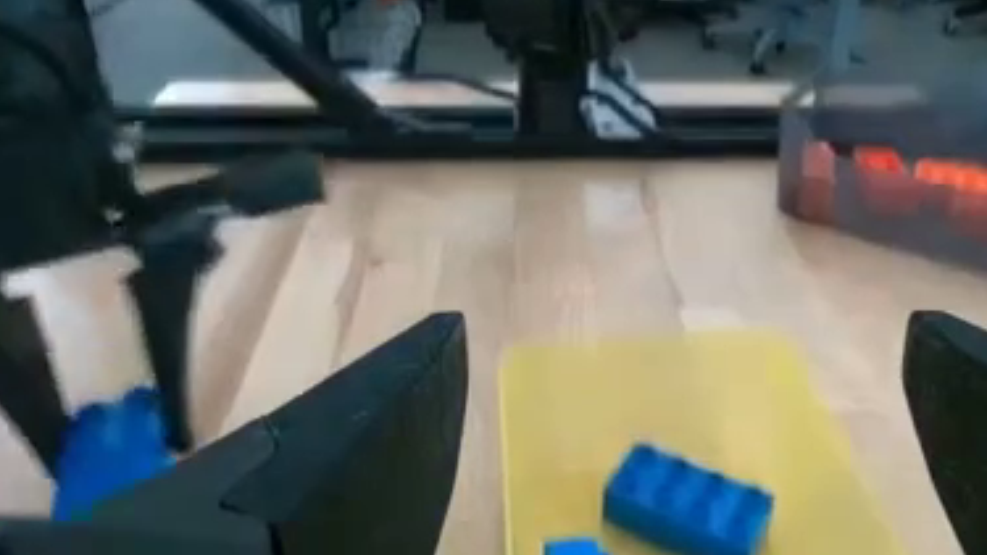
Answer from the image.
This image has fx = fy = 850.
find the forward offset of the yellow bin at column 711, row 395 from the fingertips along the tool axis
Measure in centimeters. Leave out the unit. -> 22.4
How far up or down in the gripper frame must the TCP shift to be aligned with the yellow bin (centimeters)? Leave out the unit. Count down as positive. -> 15.6
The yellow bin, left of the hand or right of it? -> right
